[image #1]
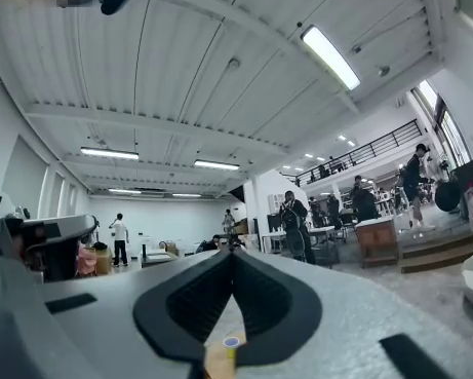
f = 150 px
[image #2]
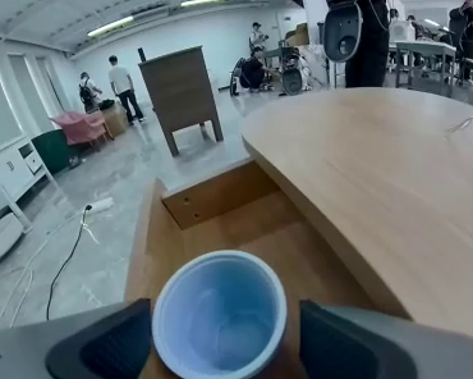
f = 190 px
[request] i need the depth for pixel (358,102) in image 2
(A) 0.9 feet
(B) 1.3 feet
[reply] (A) 0.9 feet
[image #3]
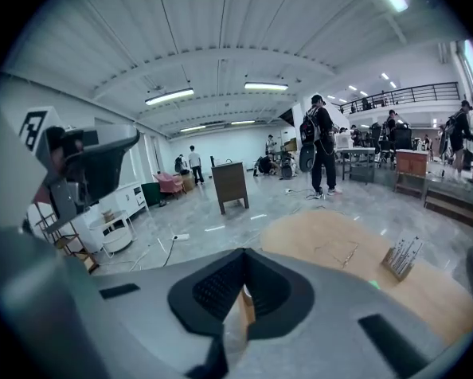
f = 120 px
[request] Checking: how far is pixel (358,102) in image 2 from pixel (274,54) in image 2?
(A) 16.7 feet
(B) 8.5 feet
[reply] (A) 16.7 feet
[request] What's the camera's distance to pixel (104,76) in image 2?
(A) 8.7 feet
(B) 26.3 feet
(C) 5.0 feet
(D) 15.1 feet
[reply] (D) 15.1 feet
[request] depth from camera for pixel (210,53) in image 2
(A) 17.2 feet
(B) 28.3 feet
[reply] (A) 17.2 feet
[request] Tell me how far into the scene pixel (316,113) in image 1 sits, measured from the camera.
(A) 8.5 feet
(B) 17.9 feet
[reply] (A) 8.5 feet
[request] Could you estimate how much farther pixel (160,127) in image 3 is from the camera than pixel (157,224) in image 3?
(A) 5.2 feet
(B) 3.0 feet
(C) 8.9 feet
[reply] (C) 8.9 feet
